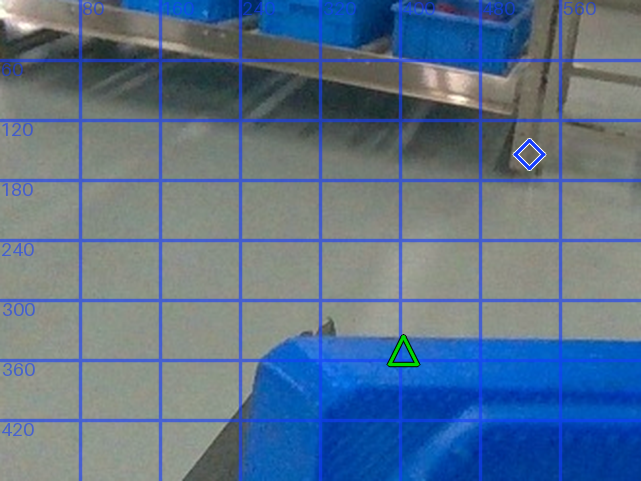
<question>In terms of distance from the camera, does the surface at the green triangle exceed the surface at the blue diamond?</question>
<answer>No.</answer>
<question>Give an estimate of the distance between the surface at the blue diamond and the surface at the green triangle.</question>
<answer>Approx. 94.6 inches.</answer>
